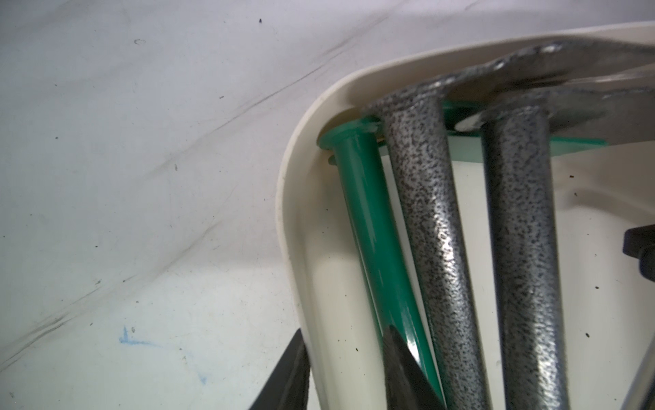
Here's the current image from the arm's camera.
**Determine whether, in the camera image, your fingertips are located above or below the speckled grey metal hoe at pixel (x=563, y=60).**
below

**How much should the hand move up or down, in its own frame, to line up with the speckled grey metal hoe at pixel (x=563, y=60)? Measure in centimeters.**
up: 9.4

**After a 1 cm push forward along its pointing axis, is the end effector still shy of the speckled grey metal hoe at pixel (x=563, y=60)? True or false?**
true

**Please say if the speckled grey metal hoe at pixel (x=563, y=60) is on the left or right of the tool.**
right

